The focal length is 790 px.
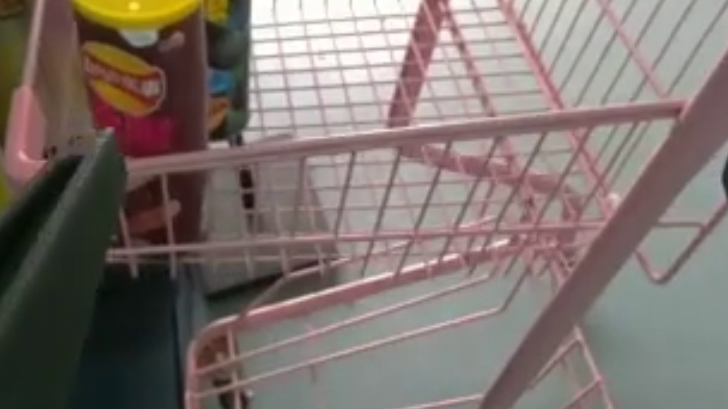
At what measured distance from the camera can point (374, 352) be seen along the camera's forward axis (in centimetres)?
115.3

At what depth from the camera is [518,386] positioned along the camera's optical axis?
2.045 ft

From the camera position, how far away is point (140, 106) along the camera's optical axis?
42.0 cm

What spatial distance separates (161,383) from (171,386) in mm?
13

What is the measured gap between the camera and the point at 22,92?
472 mm

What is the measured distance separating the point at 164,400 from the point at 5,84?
1.498ft

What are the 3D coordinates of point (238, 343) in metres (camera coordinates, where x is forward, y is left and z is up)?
(1.116, 0.178, -0.196)

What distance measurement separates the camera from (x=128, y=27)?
0.378 meters

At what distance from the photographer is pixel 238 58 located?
56.9 cm

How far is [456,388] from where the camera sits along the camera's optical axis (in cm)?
111.9

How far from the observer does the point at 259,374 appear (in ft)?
3.635

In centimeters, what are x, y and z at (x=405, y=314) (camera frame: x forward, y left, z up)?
(118.8, -6.1, -16.5)

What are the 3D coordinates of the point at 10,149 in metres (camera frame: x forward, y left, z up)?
(0.434, 0.196, 0.030)

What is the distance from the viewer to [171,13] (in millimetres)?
380

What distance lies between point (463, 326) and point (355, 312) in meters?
0.161

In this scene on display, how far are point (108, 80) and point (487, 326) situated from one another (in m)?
0.861

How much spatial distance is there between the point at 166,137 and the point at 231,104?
0.161m
